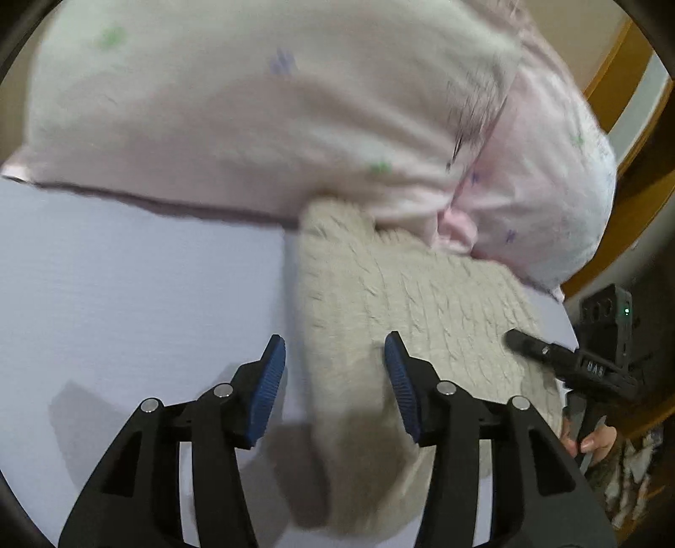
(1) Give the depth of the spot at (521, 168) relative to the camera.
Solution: 25.6 cm
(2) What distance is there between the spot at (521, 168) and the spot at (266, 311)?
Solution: 34.5 cm
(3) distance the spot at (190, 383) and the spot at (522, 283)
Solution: 53.5 cm
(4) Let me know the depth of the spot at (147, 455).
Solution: 4.3 cm
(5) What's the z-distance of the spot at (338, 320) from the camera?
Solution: 14.8 cm
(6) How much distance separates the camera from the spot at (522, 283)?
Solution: 41.3 cm
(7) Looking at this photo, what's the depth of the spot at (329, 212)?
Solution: 21.1 cm
